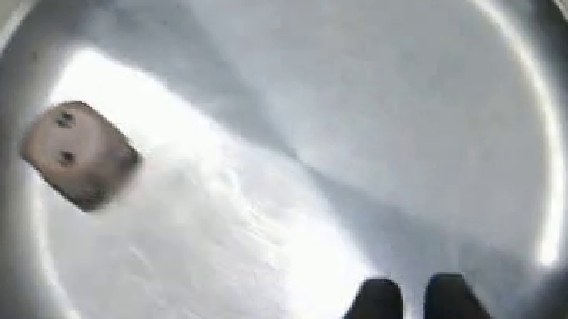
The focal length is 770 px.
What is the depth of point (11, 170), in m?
0.304
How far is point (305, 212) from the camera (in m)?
0.315
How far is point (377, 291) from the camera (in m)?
0.109
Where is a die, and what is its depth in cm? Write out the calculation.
Position in the image: (80, 153)
Edges: (42, 115), (119, 192)
Apparent size = sqrt((119 - 42)**2 + (192 - 115)**2) = 109 px
Actual size ~ 4.2 cm
Depth = focal length * actual size / apparent size = 770 * 4.2 / 109 = 29.7 cm
